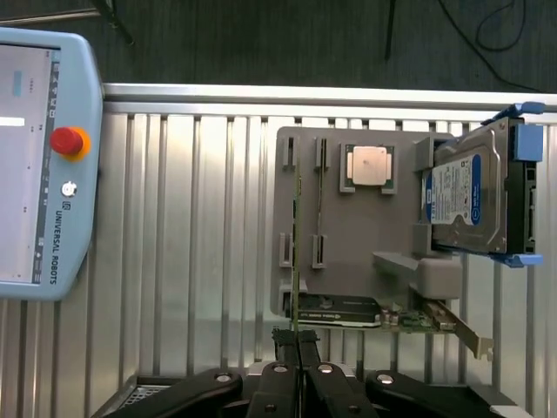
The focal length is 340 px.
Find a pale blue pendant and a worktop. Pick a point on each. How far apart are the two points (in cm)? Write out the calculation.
Pale blue pendant: pixel (43, 157), depth ≈ 37.3 cm
Worktop: pixel (201, 245), depth ≈ 40.0 cm
Difference in the image plane ≈ 19.5 cm
Depth difference = 40.0 - 37.3 = 2.7 cm
Total distance = sqrt(difference in the image plane^2 + depth difference^2) = sqrt(19.5^2 + 2.7^2) = 19.7 cm
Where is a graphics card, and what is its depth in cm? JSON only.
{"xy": [348, 311], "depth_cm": 32.3}
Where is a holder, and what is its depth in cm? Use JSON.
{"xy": [348, 253], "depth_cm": 39.2}
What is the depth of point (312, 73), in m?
1.255
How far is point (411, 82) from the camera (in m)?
1.262
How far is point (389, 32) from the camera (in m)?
1.206
